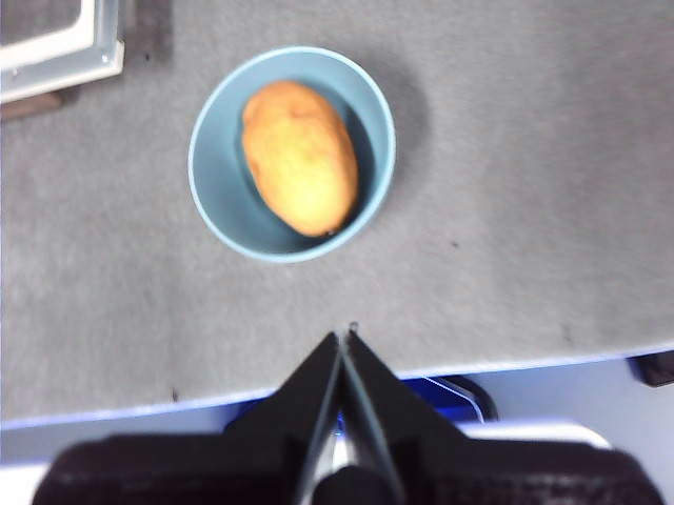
the blue bowl how wide
Answer: Best guess: 11.9cm.
Give the depth of the blue bowl relative to the camera.
Answer: That's 28.8cm.
